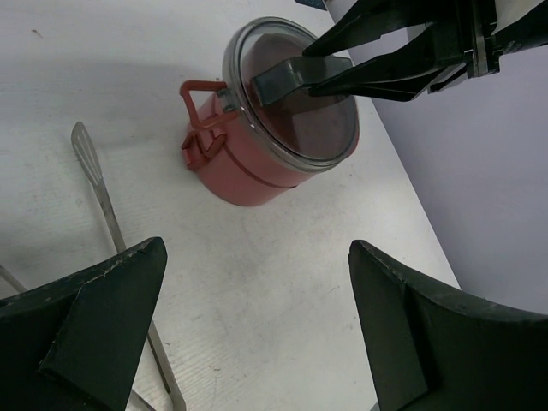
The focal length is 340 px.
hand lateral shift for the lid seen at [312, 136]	right by 43 mm
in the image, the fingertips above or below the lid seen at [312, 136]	below
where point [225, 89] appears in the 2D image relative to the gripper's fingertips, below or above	above
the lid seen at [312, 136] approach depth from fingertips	147 mm
